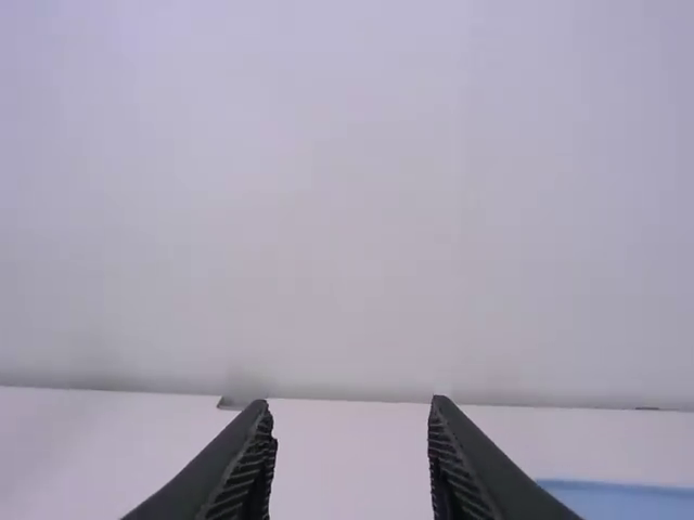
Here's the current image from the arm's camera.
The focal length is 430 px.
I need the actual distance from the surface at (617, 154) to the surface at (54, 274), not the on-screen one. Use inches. 31.0 inches
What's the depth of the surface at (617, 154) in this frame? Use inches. 19.6 inches
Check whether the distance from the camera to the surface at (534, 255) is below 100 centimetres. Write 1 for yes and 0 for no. 1
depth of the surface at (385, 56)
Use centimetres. 49.1 centimetres
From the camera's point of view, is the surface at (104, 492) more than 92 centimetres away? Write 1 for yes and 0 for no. 0
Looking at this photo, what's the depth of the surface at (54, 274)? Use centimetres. 63.6 centimetres
